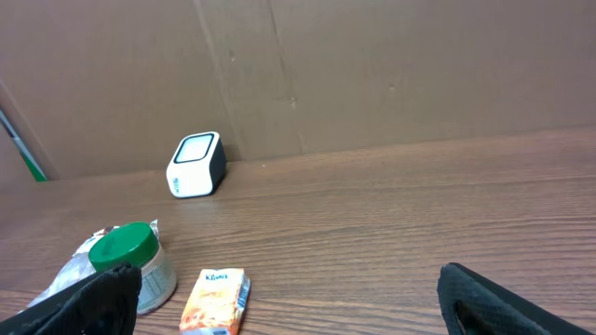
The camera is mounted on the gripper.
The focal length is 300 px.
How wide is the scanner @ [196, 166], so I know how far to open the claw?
11.7 cm

